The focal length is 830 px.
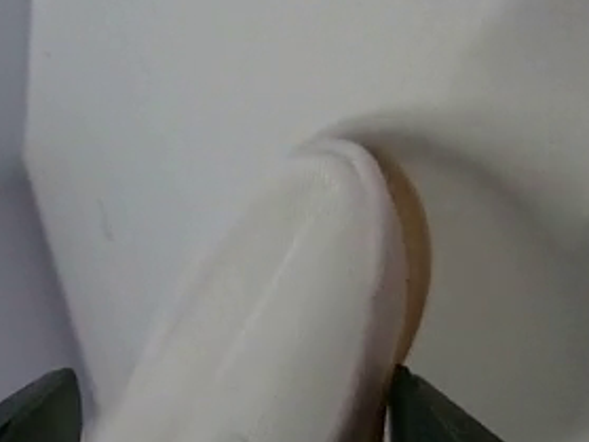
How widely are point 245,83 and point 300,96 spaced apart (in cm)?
3.9

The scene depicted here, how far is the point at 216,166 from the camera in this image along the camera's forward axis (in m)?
0.31

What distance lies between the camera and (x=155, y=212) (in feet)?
1.31

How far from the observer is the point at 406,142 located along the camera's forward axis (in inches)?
7.65

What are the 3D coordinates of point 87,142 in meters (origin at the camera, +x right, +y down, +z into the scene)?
(-0.126, -0.047, 0.504)

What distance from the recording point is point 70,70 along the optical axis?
1.662ft

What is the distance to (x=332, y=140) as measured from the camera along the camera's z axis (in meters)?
0.22

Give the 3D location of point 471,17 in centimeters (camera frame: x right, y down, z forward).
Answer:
(3.4, -3.9, 16.5)

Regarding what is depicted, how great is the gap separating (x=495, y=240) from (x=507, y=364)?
27mm

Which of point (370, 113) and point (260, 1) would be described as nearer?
point (370, 113)

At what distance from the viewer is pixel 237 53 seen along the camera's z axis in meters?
0.27

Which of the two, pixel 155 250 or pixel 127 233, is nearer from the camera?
pixel 155 250

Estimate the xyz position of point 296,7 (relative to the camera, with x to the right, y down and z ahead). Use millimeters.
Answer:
(0, -57, 230)

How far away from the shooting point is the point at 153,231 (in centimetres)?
41.0

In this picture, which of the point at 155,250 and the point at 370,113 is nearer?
the point at 370,113

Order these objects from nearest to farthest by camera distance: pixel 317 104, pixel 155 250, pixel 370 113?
pixel 370 113
pixel 317 104
pixel 155 250

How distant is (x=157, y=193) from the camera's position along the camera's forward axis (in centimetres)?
38.8

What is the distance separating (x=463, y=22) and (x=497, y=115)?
2.0 centimetres

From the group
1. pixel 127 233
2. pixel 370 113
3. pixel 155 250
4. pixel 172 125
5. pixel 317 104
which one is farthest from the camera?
pixel 127 233

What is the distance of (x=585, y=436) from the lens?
0.16m

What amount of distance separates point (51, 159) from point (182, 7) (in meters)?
0.36

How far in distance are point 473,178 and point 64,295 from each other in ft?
2.02

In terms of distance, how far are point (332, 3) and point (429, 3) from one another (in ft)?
0.13
